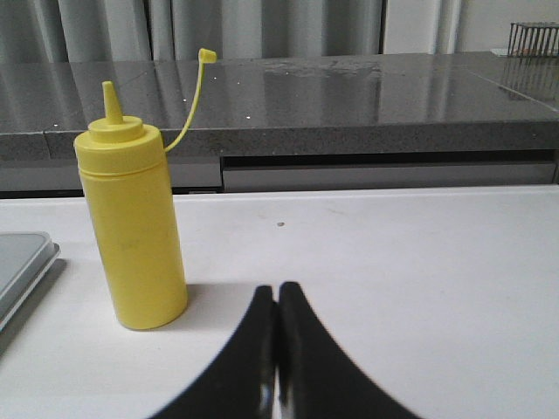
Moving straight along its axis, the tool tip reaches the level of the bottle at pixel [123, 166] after 19 centimetres.
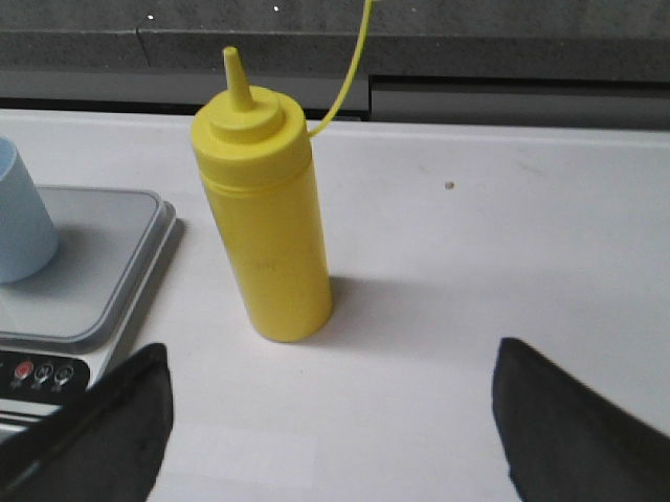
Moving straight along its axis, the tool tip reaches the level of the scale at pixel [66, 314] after 21 centimetres.
